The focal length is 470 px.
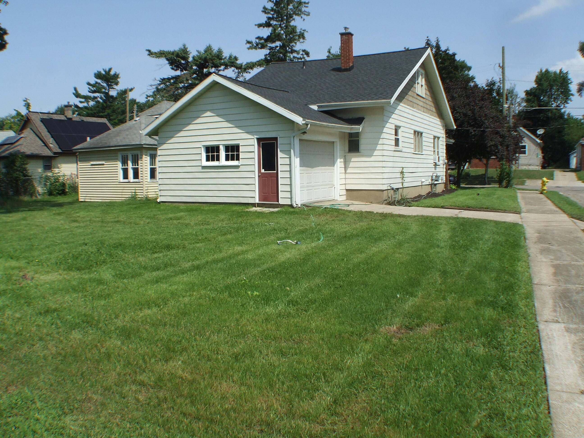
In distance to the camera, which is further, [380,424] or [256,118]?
[256,118]

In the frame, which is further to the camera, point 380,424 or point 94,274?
point 94,274

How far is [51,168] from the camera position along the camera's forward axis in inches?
1298

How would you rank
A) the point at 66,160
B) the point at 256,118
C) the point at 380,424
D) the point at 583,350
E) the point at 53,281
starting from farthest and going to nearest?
the point at 66,160
the point at 256,118
the point at 53,281
the point at 583,350
the point at 380,424

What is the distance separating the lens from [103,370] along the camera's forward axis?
145 inches

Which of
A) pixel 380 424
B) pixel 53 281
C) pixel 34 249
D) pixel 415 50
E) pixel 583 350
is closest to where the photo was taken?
pixel 380 424

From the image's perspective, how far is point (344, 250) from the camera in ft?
25.9

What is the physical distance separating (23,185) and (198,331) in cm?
2844

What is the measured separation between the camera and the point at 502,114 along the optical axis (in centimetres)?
3675

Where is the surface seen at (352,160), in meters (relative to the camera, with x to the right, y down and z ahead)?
(2.20, -2.12, 17.12)

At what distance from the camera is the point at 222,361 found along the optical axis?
3834 mm

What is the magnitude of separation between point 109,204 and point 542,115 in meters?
69.7

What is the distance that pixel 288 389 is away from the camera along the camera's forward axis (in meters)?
3.39

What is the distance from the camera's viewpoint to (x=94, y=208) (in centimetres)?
1673

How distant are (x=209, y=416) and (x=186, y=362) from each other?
81 centimetres

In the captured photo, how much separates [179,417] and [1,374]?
1.59m

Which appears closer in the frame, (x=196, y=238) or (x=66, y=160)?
(x=196, y=238)

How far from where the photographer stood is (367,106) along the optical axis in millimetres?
15984

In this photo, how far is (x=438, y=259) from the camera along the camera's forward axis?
23.7 feet

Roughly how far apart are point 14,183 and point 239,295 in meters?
27.2

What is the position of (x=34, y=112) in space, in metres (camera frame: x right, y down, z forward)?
(-20.93, -8.61, 38.16)

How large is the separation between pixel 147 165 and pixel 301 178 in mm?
10743

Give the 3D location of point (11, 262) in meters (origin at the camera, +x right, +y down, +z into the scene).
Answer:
(-4.30, 0.67, 7.21)
